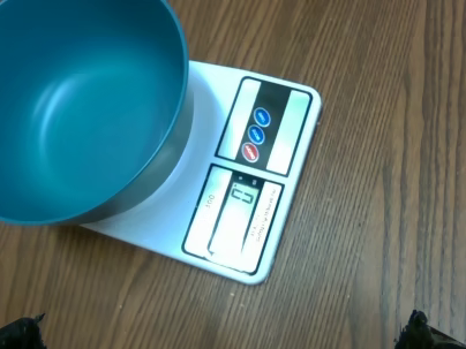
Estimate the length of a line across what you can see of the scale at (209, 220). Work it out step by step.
Physical size ≈ 15.1 cm
Edges: (174, 258), (237, 69)
Apparent size = √((237 − 174)² + (258 − 69)²) = 199 px
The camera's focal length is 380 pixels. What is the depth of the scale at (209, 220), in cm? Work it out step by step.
Depth = focal length × physical size ÷ apparent size = 380 × 15.1 ÷ 199 = 28.8 cm
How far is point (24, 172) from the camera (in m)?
0.27
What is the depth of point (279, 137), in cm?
27.3
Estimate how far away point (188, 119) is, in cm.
22.3
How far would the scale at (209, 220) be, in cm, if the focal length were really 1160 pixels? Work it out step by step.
Depth = focal length × physical size ÷ apparent size = 1160 × 15.1 ÷ 199 = 88.0 cm
